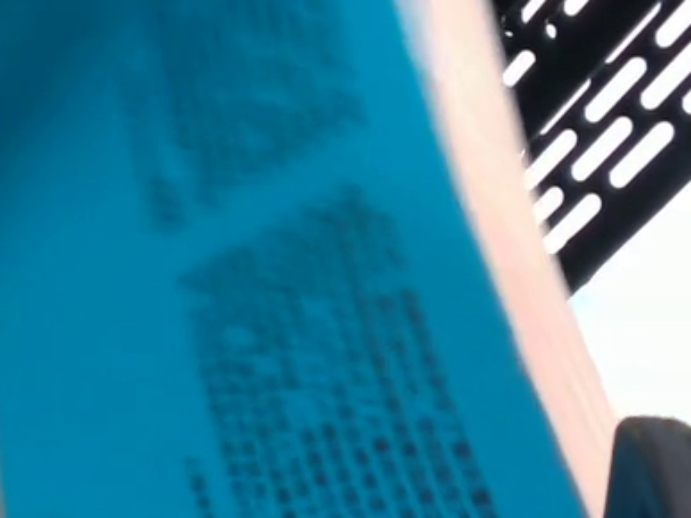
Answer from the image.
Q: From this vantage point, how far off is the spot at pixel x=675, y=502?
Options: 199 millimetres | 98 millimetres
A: 98 millimetres
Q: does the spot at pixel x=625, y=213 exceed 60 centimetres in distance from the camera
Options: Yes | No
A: No
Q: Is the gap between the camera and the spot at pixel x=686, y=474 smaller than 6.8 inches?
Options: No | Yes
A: Yes
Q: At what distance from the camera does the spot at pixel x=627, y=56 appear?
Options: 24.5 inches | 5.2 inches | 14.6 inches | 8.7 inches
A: 14.6 inches
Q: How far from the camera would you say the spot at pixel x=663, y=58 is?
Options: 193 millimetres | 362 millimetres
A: 362 millimetres
